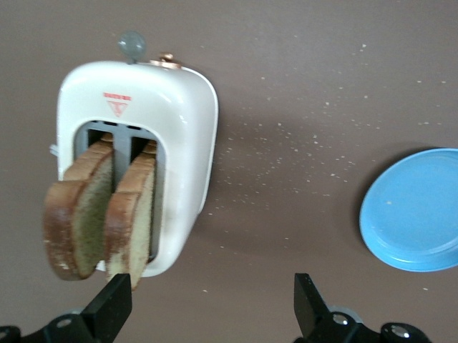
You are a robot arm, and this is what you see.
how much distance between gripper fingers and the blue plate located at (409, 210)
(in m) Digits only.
0.38
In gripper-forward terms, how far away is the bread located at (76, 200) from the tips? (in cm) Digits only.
4
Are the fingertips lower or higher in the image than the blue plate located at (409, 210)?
lower
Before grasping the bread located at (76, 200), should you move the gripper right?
no
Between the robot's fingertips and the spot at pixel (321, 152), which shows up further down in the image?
the robot's fingertips
